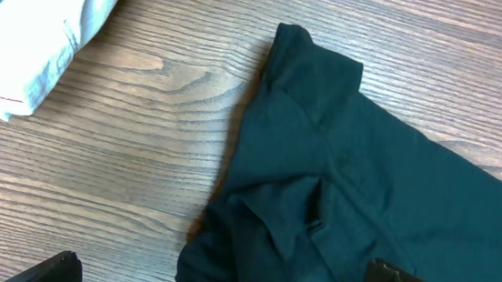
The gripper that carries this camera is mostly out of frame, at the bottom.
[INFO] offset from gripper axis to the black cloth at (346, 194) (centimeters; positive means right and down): 10, 6
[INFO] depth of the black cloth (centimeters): 25
